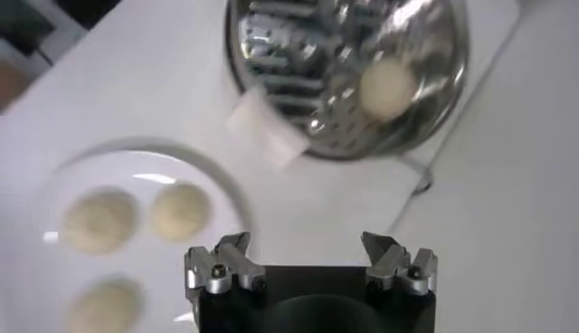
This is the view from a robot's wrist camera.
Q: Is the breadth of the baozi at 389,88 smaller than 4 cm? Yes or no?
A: No.
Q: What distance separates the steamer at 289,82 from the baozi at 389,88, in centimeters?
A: About 12.4 cm.
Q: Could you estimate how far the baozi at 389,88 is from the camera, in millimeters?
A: About 372 mm.
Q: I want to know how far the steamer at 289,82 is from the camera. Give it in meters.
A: About 0.368 m.
